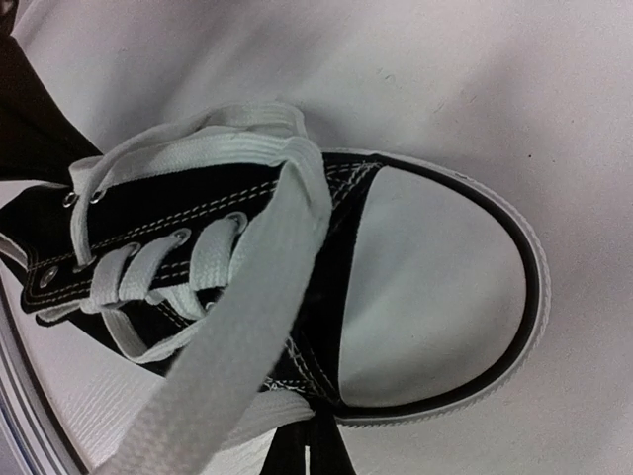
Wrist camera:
Query: I'm checking: the white toe cap at (435,287) further than 4.7cm from the camera?
a: Yes
b: No
Result: a
Query: Where along the depth axis is the spot at pixel (599,204), counting from the camera?
a: 25.8cm
b: 15.4cm
c: 43.4cm
d: 9.1cm
Result: d
Query: Tell me the distance between the camera and the spot at pixel (282,196).
a: 4.9cm
b: 1.8cm
c: 8.2cm
d: 2.9cm
Result: c
Query: Could you estimate how far the spot at pixel (401,127) is from the camera?
a: 7.1cm
b: 4.3cm
c: 11.7cm
d: 2.6cm
Result: c
Query: Estimate depth: the spot at pixel (576,51).
a: 9.6cm
b: 13.5cm
c: 4.9cm
d: 6.8cm
Result: a
Query: Next, the distance between the spot at pixel (427,145) and the white toe cap at (435,287).
a: 5.0cm
b: 3.0cm
c: 1.8cm
d: 8.3cm
Result: a
Query: So how far away from us is the spot at pixel (462,388) in this picture?
a: 5.7cm
b: 10.2cm
c: 18.2cm
Result: b
